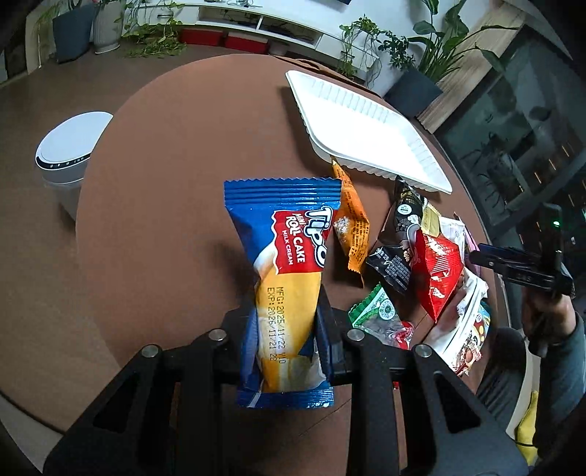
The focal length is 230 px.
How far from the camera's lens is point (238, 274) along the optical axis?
6.48 inches

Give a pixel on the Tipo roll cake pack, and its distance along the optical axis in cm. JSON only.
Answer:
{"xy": [284, 278], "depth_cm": 10.0}

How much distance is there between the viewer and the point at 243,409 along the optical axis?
0.119 m

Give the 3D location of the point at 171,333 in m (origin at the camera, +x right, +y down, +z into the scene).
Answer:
(-0.077, 0.066, 0.128)

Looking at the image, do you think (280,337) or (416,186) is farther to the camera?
(416,186)

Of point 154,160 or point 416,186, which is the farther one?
point 416,186

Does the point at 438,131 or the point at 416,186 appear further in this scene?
the point at 438,131

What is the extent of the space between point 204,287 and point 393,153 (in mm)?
363

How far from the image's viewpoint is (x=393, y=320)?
15.2cm

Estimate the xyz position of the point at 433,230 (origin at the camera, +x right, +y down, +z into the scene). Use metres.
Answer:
(0.189, -0.006, 0.247)

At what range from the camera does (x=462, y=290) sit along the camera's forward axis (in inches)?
7.49

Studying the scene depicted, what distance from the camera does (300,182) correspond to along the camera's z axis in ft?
0.354

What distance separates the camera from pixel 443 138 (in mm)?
2158

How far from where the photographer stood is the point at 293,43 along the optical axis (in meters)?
1.388

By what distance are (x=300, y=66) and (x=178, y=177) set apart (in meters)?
0.408

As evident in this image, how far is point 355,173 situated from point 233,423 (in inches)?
11.10

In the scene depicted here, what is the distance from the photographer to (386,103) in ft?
1.609
